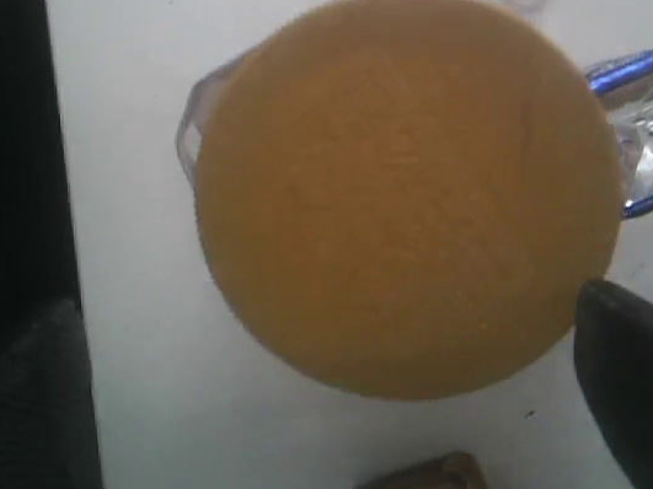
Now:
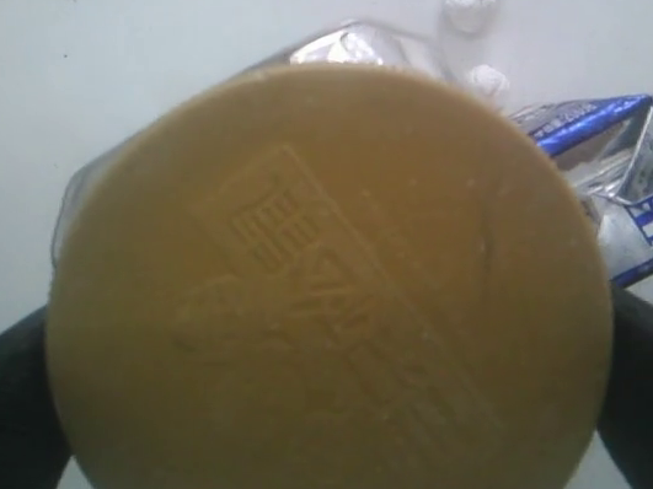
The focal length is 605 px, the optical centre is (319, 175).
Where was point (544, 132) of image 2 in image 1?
[599, 72]
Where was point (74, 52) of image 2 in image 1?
[179, 0]
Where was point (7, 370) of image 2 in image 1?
on the gripper
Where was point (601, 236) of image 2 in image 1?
[643, 162]
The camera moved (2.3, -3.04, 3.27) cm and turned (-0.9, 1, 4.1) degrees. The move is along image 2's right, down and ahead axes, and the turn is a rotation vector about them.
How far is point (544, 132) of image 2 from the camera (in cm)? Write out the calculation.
In image 1: (599, 72)
Lens distortion: small
Corrected for the turn = (599, 72) rotated by (0.9, -1, -4.1) degrees = (579, 44)
Disparity in y = 44 - 132 = -88 px
Pixels from centre = 44 - 175 = -131 px
Depth = (focal length * move down - pixels from centre * move ahead) / disparity = (605 * (-3.04) - (-131) * 3.27) / (-88) = (-1839.2 - (-428.37)) / (-88) = -1410.83 / (-88) = 16.0 cm
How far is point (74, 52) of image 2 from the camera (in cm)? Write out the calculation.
In image 1: (179, 0)
Lens distortion: small
Corrected for the turn = (179, 0) rotated by (0.9, -1, -4.1) degrees = (155, 0)
Disparity in x = 155 - 74 = 81 px
Pixels from centre = 155 - 319 = -164 px
Depth = (focal length * move right - pixels from centre * move ahead) / disparity = (605 * 2.3 - (-164) * 3.27) / 81 = (1391.5 - (-536.28)) / 81 = 1927.78 / 81 = 23.8 cm
